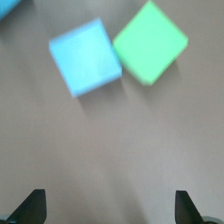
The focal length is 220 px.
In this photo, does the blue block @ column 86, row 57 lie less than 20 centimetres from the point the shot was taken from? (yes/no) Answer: No.
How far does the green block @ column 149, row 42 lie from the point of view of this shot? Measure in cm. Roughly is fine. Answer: 24 centimetres.
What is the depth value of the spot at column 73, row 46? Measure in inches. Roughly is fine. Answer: 9 inches.
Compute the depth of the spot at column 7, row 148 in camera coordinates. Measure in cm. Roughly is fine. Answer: 31 centimetres.
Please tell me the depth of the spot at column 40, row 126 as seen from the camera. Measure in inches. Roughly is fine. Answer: 12 inches.
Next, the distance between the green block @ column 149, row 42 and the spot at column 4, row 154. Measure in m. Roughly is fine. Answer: 0.25 metres.
